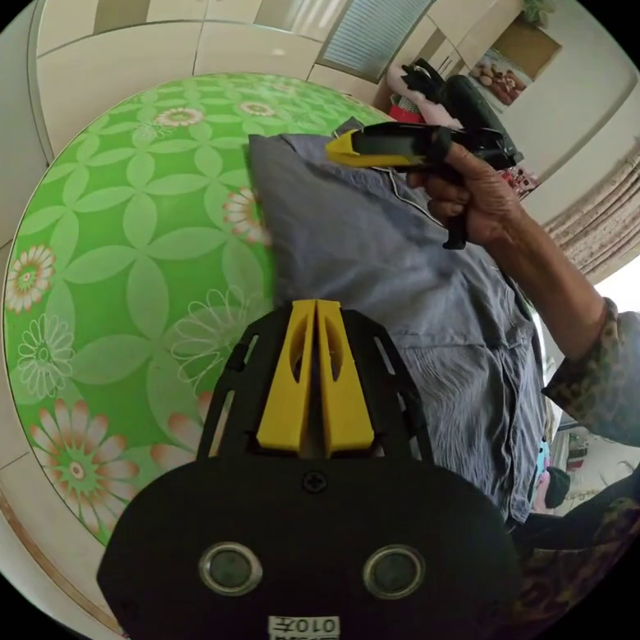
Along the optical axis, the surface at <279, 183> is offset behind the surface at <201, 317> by 6.2 cm.
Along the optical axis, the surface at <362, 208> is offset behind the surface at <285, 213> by 5.6 cm.
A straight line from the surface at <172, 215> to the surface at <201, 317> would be 10.2 cm long.
